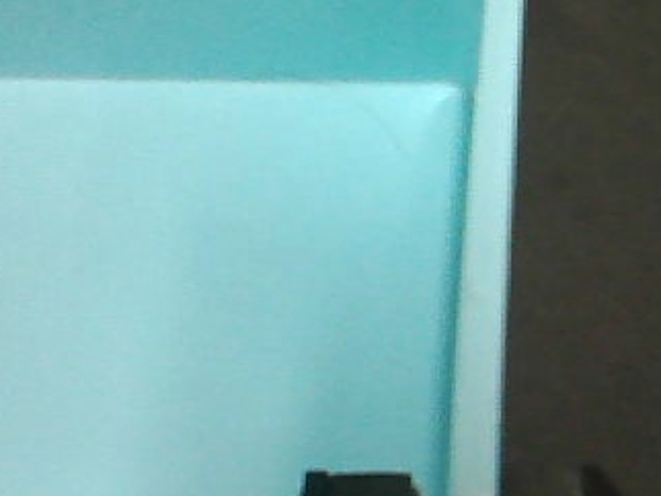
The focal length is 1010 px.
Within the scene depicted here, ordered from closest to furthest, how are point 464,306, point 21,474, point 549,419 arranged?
1. point 464,306
2. point 21,474
3. point 549,419

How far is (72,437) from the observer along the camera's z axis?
0.216 m

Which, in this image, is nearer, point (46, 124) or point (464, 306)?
point (464, 306)

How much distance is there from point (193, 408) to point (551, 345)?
0.250 meters

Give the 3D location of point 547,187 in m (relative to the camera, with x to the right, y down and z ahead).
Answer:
(0.103, -0.029, 0.479)

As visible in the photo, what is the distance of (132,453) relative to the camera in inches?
8.49

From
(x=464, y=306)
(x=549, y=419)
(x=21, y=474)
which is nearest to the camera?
(x=464, y=306)

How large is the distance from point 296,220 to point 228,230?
0.015 m

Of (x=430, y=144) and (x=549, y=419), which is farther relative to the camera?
(x=549, y=419)

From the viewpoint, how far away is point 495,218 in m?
0.120

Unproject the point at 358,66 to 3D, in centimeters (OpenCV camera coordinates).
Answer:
(0.7, -4.3, 24.2)

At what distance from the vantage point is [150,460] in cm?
21.5

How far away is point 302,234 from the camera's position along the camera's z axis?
225 millimetres

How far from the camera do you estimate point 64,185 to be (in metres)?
0.233

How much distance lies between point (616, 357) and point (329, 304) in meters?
0.243

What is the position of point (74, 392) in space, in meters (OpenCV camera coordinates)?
(-0.052, 0.030, 0.216)

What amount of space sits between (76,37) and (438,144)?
0.087 metres

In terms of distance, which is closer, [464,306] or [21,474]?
[464,306]

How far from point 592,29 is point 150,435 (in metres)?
0.397

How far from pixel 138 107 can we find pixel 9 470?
0.085m

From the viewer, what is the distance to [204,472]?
215 millimetres

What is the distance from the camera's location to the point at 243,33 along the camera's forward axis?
0.794 feet

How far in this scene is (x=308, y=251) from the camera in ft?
0.734
